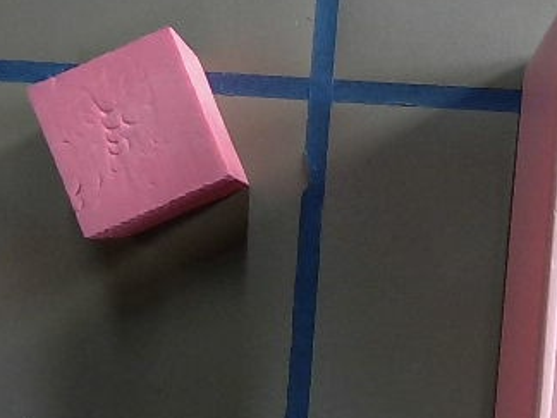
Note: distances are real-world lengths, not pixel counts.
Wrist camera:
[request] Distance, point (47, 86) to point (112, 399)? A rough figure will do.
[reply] around 6 inches
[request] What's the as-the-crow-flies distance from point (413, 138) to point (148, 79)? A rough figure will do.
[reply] around 5 inches
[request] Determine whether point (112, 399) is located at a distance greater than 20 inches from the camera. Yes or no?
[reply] no
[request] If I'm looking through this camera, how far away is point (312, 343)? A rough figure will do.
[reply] around 14 inches
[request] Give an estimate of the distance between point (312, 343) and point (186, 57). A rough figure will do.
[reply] around 5 inches
